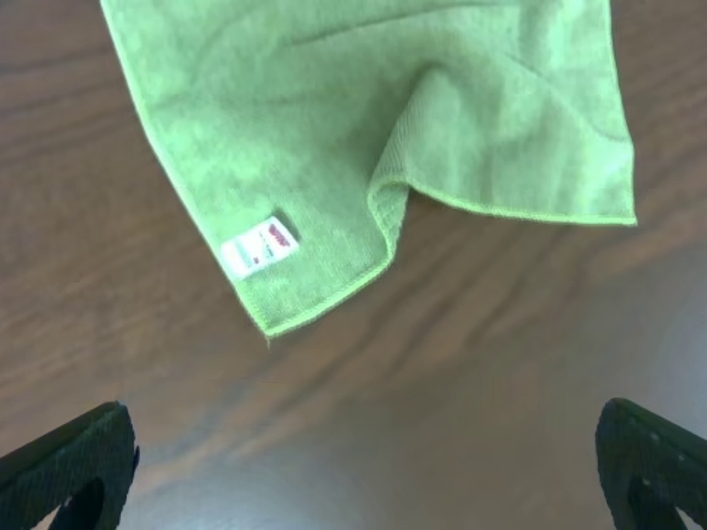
**distance camera point [503, 118]
Measure in mm. Reply in plain English.**
Close to 271 mm.

**distance from camera to point [285, 455], in mm? Reply in plain English.**
250 mm.

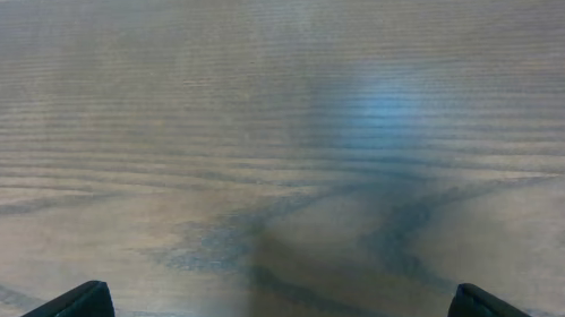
**distance camera point [156, 5]
Measure in mm. Reply in plain English.**
Close to 289 mm.

**distance from camera to point [467, 265], in mm? Reply in plain English.**
185 mm.

